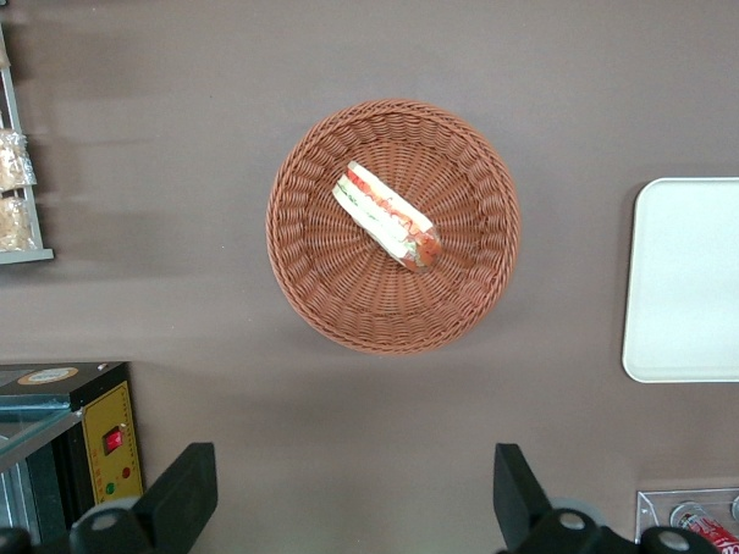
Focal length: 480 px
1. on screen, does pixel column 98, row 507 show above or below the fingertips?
below
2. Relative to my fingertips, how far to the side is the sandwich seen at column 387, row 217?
right: 0.7 cm
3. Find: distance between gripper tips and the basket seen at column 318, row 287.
about 44.3 cm
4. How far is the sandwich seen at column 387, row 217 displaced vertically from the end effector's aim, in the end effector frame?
up: 8.1 cm
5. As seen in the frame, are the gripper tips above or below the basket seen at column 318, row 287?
below
